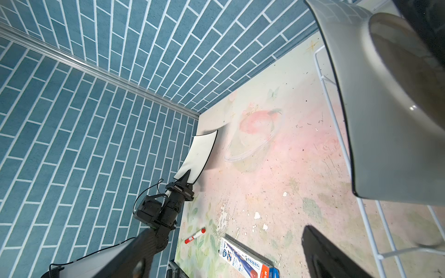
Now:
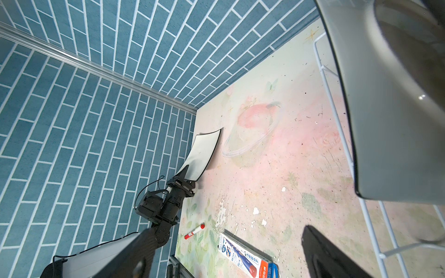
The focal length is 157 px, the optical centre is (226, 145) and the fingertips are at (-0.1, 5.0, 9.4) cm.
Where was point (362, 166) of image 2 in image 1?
[358, 168]
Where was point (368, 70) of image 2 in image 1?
[364, 81]
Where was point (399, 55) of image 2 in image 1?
[391, 68]
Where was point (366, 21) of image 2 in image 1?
[362, 37]
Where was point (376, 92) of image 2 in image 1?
[371, 101]
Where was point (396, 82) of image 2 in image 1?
[388, 92]
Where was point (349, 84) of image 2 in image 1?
[346, 93]
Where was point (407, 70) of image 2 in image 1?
[398, 82]
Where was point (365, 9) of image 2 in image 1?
[361, 26]
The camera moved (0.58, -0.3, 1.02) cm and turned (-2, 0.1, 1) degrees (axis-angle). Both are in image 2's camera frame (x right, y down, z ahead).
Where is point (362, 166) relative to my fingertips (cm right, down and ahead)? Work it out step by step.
Same point in image 1: (358, 168)
Lens distortion: small
Without the rotation = (358, 168) rotated by (2, -0.1, -1) degrees = (357, 160)
Disparity in y = 160 − 166 = -6 px, too small to triangulate
Depth by eye ≈ 9.2 cm
Right of the camera = (x − centre x) × depth ÷ focal length = (362 − 226) × 9.2 ÷ 157 = 8.0 cm
Down from the camera = (y − centre y) × depth ÷ focal length = (166 − 145) × 9.2 ÷ 157 = 1.2 cm
From the fingertips = (right, down, depth) − fingertips = (8.0, 1.2, 9.2) − (-0.1, 5.0, 9.4) = (8.1, -3.8, -0.2) cm
Is that point where the fingertips would close? no
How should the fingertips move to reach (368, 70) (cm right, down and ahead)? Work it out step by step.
Same point in image 1: (364, 81)
Lens distortion: small
Without the rotation = (364, 81) rotated by (2, -0.1, -1) degrees = (364, 72)
Disparity in x = 364 − 368 = -4 px, too small to triangulate
Depth by eye ≈ 11.0 cm
Right of the camera ≈ 10.0 cm
Down from the camera ≈ -5.0 cm
From the fingertips = (right, down, depth) − fingertips = (10.0, -5.0, 11.0) − (-0.1, 5.0, 9.4) = (10.1, -10.0, 1.6) cm
Is that point where the fingertips would close? no
